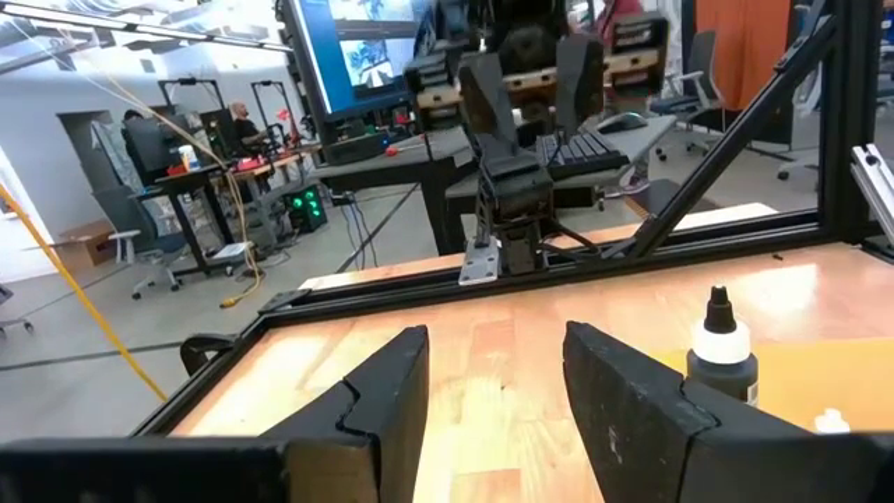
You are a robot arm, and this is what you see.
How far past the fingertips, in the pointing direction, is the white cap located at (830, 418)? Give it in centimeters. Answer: about 9.7 cm
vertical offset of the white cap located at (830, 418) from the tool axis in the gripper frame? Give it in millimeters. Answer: 106 mm down
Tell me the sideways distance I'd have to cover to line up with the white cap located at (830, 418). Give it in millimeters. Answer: 190 mm to the right
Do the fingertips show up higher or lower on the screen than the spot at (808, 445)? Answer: higher
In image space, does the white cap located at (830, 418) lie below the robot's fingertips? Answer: yes
